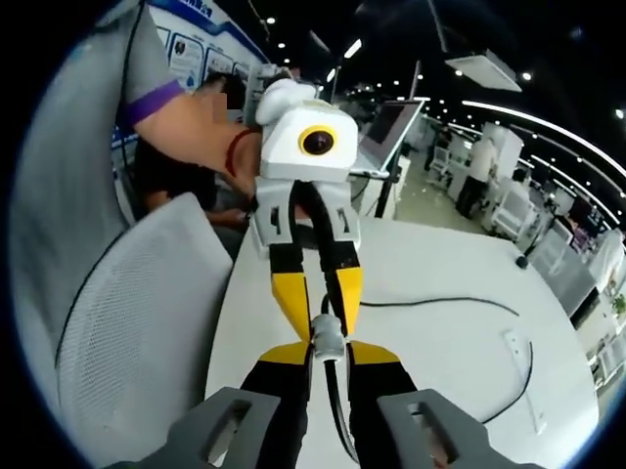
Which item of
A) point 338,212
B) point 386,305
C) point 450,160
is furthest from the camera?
point 450,160

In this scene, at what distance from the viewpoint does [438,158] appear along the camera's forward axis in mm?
3916

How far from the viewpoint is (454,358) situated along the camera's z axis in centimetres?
26.9

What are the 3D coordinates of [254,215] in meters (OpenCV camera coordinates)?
(-0.050, -0.021, 0.149)

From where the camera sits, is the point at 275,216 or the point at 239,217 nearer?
the point at 275,216

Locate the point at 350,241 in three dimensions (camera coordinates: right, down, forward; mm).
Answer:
(23, -1, 162)

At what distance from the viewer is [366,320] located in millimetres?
325

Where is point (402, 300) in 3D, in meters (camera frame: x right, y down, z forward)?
(0.158, 0.112, 0.372)

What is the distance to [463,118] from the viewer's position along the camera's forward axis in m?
3.630

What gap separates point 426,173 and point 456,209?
4.858ft

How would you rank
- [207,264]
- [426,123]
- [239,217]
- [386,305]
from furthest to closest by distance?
[426,123] > [239,217] > [386,305] > [207,264]

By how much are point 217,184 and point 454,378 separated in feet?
4.128

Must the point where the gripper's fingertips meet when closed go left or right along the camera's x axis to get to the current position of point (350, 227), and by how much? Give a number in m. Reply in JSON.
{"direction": "right", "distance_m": 0.020}

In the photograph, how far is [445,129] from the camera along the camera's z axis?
3.920 meters

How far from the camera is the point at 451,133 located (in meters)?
3.823

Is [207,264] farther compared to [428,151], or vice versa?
[428,151]

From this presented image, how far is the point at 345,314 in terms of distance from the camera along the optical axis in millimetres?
138

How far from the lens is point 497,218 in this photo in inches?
81.76

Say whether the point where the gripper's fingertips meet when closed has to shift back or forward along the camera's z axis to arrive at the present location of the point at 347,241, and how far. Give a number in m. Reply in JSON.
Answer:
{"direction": "forward", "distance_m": 0.036}

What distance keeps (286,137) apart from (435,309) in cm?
40.3

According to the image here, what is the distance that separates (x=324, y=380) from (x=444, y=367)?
20.3 centimetres

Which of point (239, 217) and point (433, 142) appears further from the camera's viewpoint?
point (433, 142)

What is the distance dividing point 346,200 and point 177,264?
25.4 cm

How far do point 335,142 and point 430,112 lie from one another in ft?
19.354

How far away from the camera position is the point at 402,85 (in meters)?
3.701

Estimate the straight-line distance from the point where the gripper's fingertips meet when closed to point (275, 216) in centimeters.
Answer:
9.4

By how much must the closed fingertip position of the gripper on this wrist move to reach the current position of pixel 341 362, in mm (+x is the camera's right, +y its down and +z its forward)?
(25, 108, 133)
